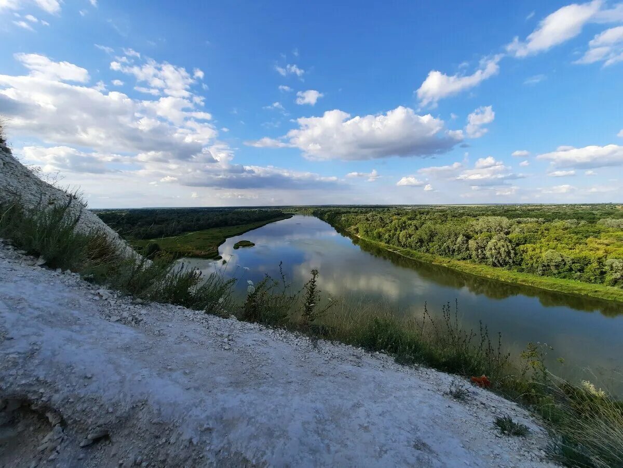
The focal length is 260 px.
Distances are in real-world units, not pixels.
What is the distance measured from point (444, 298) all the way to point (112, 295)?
24634mm

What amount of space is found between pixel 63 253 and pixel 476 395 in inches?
257

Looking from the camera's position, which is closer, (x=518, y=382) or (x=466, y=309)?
(x=518, y=382)

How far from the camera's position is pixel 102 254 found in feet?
19.4

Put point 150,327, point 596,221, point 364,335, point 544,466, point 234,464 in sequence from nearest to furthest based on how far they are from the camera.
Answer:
point 234,464
point 544,466
point 150,327
point 364,335
point 596,221

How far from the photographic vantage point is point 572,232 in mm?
35281

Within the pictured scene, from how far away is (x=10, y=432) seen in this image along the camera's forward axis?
186 centimetres

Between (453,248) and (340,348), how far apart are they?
40.2 metres

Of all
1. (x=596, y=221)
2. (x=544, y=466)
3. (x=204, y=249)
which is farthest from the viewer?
(x=596, y=221)

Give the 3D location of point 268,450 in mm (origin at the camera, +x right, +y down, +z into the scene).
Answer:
(-321, 1618, 1960)

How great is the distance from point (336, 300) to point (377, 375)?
283 centimetres

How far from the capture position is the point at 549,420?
3.26m

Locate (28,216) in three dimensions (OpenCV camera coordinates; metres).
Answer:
(-5.26, -0.33, 4.86)

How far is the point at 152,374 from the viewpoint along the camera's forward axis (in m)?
2.42

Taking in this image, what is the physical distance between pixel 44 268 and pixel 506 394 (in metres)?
7.24

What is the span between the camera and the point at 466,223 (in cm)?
4641

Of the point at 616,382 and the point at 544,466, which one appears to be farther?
the point at 616,382

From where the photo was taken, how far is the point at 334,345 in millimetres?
4402

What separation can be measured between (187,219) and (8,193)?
6242 centimetres

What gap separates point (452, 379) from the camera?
3.98m

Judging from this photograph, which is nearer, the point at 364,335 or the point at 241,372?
the point at 241,372

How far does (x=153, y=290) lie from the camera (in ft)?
13.9

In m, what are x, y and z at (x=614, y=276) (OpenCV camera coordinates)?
(28.84, 4.02, 24.83)
